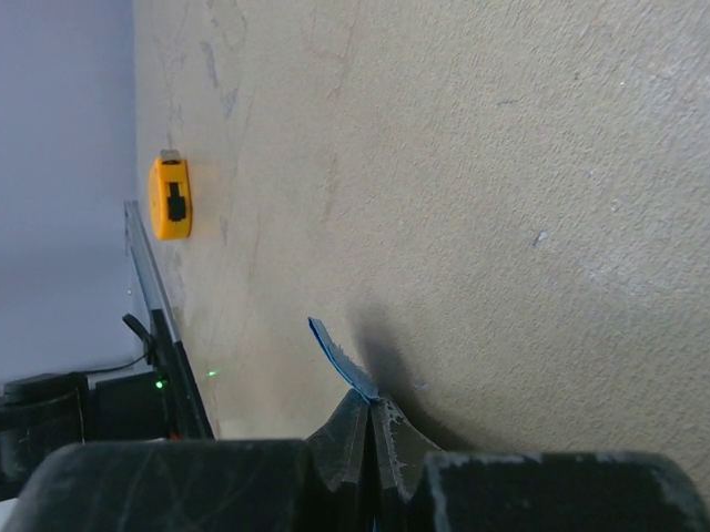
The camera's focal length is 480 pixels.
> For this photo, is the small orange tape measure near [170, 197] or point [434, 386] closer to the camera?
point [434, 386]
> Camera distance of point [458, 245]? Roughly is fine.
approximately 12 centimetres
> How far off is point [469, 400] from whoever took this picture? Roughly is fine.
approximately 12 centimetres
